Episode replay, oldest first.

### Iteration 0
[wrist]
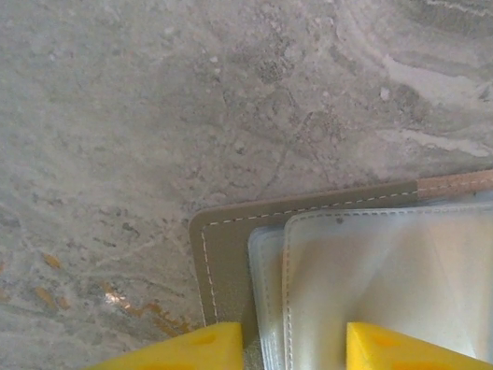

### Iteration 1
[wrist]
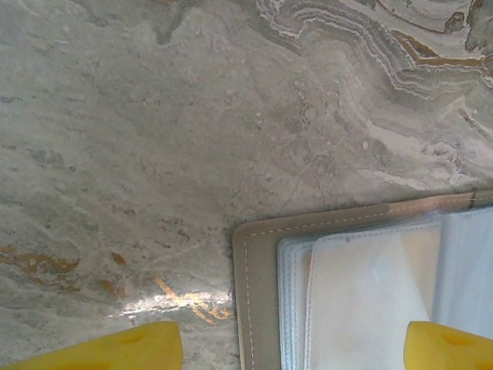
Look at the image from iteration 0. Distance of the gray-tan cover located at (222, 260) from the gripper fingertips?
The gray-tan cover located at (222, 260) is located 2.7 centimeters from the end effector's fingertips.
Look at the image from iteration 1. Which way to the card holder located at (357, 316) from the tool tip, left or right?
Measured against the claw, the card holder located at (357, 316) lies right.
